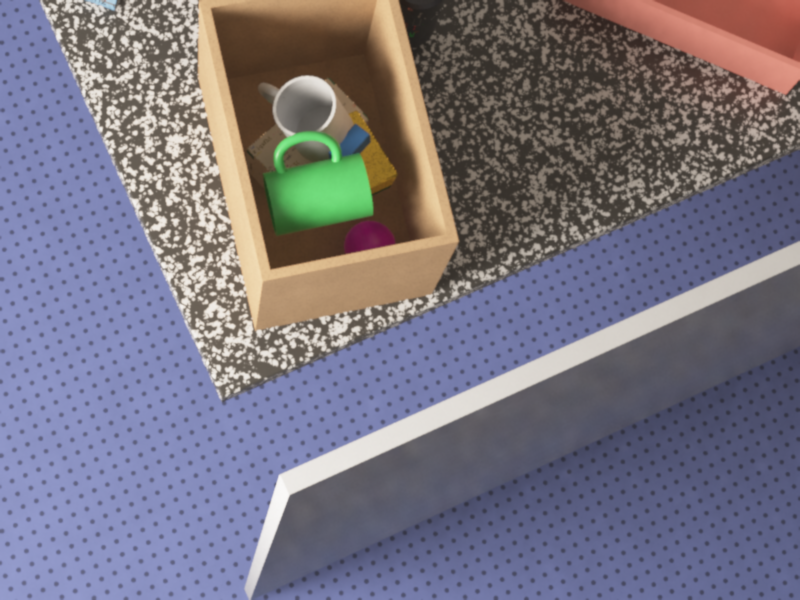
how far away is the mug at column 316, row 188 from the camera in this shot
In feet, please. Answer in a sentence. Judging by eye, the mug at column 316, row 188 is 6.1 ft from the camera.
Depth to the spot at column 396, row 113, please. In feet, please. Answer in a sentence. The depth of the spot at column 396, row 113 is 6.5 ft.
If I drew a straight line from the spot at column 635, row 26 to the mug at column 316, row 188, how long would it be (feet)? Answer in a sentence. The direct distance between the spot at column 635, row 26 and the mug at column 316, row 188 works out to 1.6 ft.
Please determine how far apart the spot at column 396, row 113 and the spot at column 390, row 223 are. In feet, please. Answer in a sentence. Taking depth into account, the spot at column 396, row 113 and the spot at column 390, row 223 are 0.5 ft apart.
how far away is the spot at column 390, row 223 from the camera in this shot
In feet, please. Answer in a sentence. The spot at column 390, row 223 has a depth from the camera of 6.8 ft.
